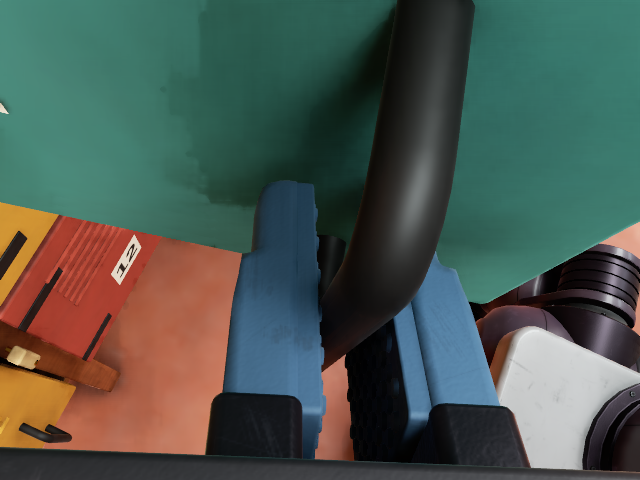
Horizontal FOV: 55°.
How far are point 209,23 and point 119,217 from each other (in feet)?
0.365

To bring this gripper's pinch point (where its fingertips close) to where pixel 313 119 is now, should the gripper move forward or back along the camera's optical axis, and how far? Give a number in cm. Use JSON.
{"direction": "back", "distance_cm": 2.1}

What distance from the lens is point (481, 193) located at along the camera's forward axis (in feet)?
0.416

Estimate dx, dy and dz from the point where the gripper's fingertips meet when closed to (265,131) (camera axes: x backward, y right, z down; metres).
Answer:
(0.013, -0.013, -0.025)

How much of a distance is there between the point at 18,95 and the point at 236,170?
4.7cm

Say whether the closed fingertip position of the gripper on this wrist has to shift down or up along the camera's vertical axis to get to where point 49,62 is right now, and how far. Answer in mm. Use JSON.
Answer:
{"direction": "up", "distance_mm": 35}

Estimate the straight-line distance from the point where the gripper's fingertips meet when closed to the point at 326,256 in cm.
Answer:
3.5

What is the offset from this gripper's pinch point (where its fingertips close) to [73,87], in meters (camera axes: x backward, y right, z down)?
(0.016, -0.049, -0.032)

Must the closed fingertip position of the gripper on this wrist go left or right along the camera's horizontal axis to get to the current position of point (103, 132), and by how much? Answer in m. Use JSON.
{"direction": "left", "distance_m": 0.049}

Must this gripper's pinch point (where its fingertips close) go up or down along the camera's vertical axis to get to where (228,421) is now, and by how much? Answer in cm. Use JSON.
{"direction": "down", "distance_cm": 1.9}

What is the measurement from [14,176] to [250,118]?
91 mm

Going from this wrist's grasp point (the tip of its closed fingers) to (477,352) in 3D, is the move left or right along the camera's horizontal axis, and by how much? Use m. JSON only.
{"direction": "right", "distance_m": 0.021}

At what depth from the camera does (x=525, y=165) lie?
11.2 centimetres

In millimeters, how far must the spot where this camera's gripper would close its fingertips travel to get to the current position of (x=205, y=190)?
41

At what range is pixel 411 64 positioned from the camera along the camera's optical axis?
7.1 centimetres

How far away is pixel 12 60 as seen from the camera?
0.362 feet

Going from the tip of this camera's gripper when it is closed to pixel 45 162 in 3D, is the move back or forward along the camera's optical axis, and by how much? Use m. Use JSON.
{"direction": "forward", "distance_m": 0.024}

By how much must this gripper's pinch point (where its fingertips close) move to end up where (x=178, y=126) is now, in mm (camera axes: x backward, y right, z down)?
(8, -31, -26)

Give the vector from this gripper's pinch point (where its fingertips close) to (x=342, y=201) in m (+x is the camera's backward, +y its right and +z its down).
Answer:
(-0.013, 0.003, -0.013)

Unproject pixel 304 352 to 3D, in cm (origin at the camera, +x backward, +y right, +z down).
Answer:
(-8.6, -0.2, 1.6)
